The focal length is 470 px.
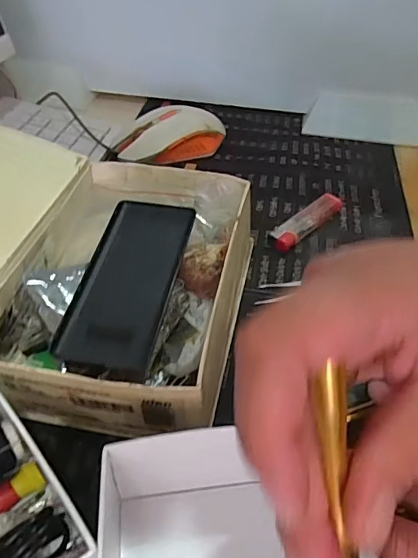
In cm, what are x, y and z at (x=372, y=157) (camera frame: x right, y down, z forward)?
(17.5, -13.0, 49.9)

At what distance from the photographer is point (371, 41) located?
0.528 m

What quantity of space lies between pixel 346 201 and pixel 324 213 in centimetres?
5.0

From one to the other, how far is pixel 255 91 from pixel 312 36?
0.128m

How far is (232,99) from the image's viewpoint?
2.109 ft

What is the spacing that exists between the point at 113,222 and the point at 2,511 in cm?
17.8

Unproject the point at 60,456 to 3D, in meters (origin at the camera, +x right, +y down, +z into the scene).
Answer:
(-0.082, 0.097, 0.258)

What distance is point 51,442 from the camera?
0.264m

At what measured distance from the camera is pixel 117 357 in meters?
0.251

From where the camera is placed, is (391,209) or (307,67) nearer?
(391,209)

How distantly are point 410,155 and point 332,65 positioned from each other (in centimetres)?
15.1

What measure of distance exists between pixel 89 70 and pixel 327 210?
348mm

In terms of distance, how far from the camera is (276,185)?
0.455 meters

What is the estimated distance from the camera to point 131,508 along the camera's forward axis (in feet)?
0.764

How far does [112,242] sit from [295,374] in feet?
0.711

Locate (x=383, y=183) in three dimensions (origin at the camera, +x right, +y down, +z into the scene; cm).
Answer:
(17.2, -9.5, 46.1)

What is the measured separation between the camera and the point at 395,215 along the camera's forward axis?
0.419 metres

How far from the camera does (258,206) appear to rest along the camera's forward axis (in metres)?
0.426

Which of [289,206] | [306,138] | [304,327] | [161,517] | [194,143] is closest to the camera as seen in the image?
[304,327]

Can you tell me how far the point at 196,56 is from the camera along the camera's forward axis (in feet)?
1.851

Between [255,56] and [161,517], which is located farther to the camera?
[255,56]

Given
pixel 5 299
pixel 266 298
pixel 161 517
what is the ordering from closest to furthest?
pixel 161 517
pixel 5 299
pixel 266 298

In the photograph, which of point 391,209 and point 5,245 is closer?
point 5,245
